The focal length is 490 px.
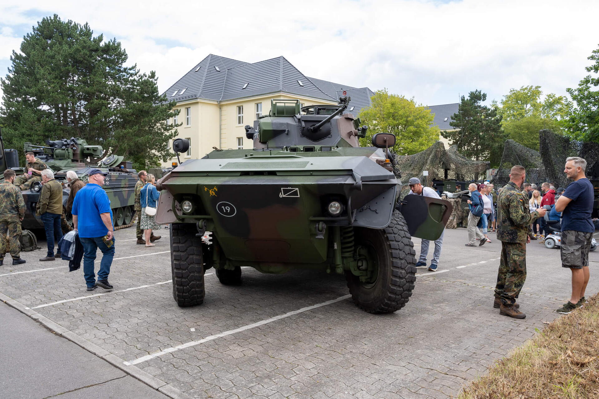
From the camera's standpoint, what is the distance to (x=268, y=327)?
511cm

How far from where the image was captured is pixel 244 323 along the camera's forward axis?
17.2 ft

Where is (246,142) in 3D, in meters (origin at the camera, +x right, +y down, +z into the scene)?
(-3.97, -4.27, 36.72)

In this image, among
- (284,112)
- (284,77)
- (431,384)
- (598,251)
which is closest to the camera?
(431,384)

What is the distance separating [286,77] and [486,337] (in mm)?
31944

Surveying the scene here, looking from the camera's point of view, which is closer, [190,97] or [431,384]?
[431,384]

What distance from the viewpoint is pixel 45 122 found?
26062mm

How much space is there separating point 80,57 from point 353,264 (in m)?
25.6

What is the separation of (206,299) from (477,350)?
3.34 m

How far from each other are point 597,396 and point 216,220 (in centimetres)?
354

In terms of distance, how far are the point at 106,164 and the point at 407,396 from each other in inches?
599

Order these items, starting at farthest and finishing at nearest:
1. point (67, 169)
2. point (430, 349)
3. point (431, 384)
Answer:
point (67, 169) → point (430, 349) → point (431, 384)

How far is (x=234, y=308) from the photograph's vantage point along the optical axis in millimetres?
5832

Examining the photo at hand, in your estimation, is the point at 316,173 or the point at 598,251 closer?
the point at 316,173

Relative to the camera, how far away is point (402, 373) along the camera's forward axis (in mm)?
3904

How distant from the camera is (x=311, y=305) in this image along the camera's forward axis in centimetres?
599

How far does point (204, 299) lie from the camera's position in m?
6.04

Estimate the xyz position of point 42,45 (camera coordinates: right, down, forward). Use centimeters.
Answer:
(-1505, -901, 2862)

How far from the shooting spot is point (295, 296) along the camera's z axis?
643 cm

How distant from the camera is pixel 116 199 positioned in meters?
14.2

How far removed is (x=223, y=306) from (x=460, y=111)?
43322 millimetres

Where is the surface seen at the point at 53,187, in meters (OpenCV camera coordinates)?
(-4.71, -0.23, 9.36)

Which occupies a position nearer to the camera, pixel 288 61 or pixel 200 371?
pixel 200 371
